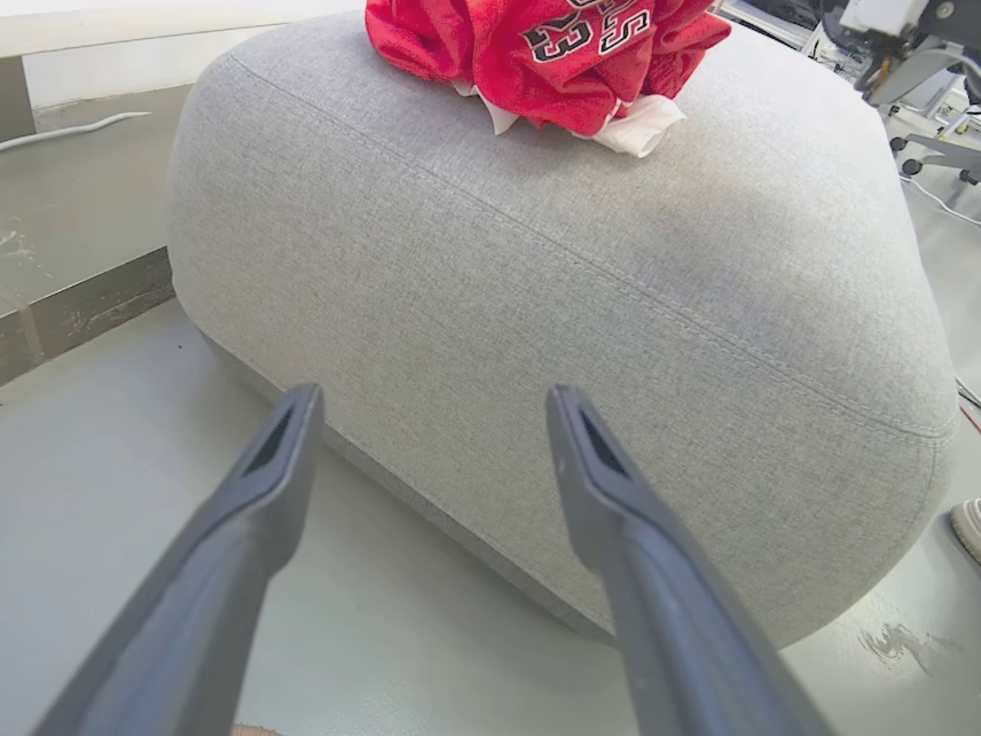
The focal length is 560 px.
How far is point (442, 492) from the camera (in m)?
0.403
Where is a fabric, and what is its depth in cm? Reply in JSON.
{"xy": [423, 265], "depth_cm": 32.4}
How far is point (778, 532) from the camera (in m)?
0.288
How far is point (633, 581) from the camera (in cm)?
7.6
